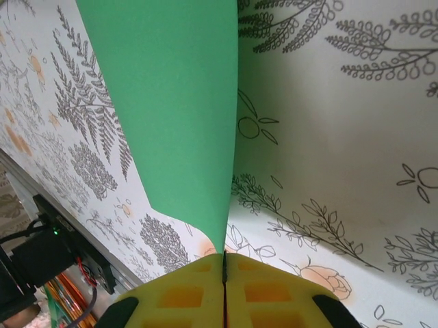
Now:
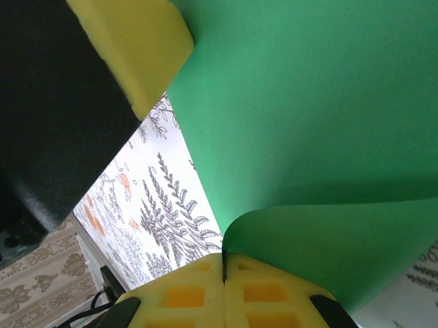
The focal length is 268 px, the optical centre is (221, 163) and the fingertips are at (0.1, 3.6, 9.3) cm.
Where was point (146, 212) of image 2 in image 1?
[60, 94]
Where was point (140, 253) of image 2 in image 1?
[64, 152]
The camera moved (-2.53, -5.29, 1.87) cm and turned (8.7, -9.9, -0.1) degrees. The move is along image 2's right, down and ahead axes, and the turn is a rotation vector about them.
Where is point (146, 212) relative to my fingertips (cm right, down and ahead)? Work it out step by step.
Same point in image 1: (60, 94)
Lens distortion: small
With the camera's turn undone = (60, 94) rotated by (-8.7, 9.9, 0.1) degrees = (121, 140)
Shift in y = 140 - 212 = -72 px
Pixels from centre = 140 - 163 = -23 px
Depth = (focal length * move down - pixels from centre * move ahead) / shift = (268 * (-5.29) - (-23) * 1.87) / (-72) = (-1417.72 - (-43.01)) / (-72) = -1374.71 / (-72) = 19.1 cm
Right of the camera = (x - centre x) * depth / focal length = (146 - 221) * 19.1 / 268 = -5.3 cm
Down from the camera = (y - centre y) * depth / focal length = (212 - 163) * 19.1 / 268 = 3.5 cm
Offset = (right, down, depth) - fingertips = (-5.3, 3.5, 19.1) - (0.1, 3.6, 9.3) = (-5.4, -0.1, 9.8) cm
Between the fingers? no
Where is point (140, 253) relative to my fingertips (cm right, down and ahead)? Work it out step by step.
Same point in image 1: (64, 152)
Lens distortion: small
With the camera's turn undone = (64, 152) rotated by (-8.7, 9.9, 0.1) degrees = (120, 192)
Shift in y = 192 - 253 = -61 px
Pixels from centre = 192 - 163 = 29 px
Depth = (focal length * move down - pixels from centre * move ahead) / shift = (268 * (-5.29) - 29 * 1.87) / (-61) = (-1417.72 - 54.23) / (-61) = -1471.95 / (-61) = 24.1 cm
Right of the camera = (x - centre x) * depth / focal length = (140 - 221) * 24.1 / 268 = -7.3 cm
Down from the camera = (y - centre y) * depth / focal length = (253 - 163) * 24.1 / 268 = 8.1 cm
Offset = (right, down, depth) - fingertips = (-7.3, 8.1, 24.1) - (0.1, 3.6, 9.3) = (-7.4, 4.5, 14.8) cm
Between the fingers? no
